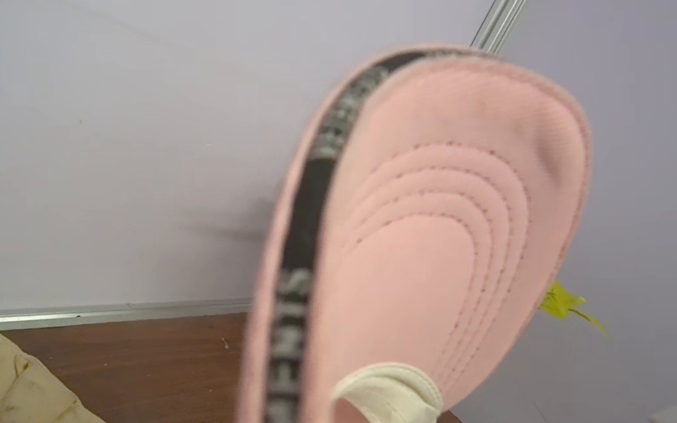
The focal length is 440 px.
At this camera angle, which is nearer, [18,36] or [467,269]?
[467,269]

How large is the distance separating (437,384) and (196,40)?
1.290 ft

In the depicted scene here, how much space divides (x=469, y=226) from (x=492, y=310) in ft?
0.100

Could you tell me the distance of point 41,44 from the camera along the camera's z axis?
1.120 ft

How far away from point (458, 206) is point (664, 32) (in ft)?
2.046

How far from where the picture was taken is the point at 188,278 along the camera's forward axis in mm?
547

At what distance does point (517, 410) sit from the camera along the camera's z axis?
650 millimetres

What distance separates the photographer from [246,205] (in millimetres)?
561

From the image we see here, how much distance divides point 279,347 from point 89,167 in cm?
43.1

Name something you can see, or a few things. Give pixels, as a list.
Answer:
- black band (277, 363)

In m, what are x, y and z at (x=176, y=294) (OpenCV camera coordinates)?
(-0.212, 0.101, 0.544)

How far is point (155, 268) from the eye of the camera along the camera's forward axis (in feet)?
1.660

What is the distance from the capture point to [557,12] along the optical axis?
2.233 feet

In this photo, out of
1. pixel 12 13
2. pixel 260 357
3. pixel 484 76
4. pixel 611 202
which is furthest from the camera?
pixel 611 202

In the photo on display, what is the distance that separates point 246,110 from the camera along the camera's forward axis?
0.504 m

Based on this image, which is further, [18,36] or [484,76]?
[18,36]

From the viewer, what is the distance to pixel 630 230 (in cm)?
61.0

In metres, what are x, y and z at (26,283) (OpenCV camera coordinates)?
(-0.325, 0.066, 0.401)
